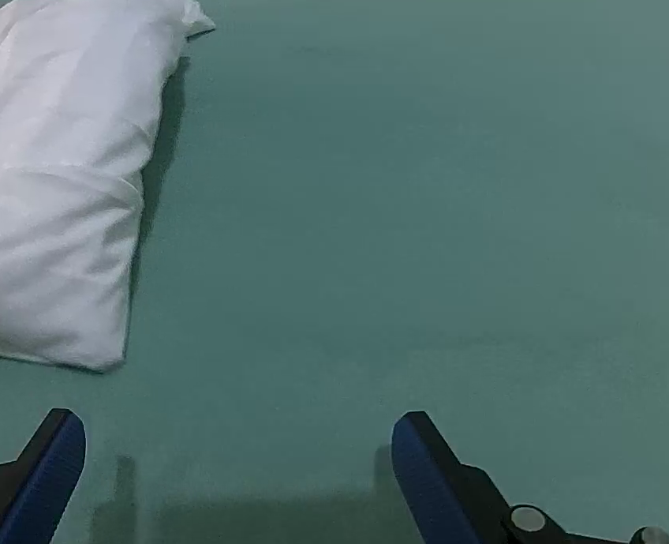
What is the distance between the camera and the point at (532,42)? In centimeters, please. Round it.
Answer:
23
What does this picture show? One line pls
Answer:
A wrist-camera view of an open gripper over a green surface with a white, pillow-like item off to the left.
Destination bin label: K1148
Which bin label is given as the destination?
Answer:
K1148
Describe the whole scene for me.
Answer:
A white, pillow-like fabric item lies at the upper left on a plain green surface. Two black gripper fingers with dark blue pads reach in from the bottom edge, spread apart with nothing between them. The rest of the surface is clear apart from some soft shadows.
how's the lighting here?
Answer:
Dim and soft, with faint shadows
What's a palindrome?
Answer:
A palindrome is a word or phrase that reads the same forwards and backwards, like "level".
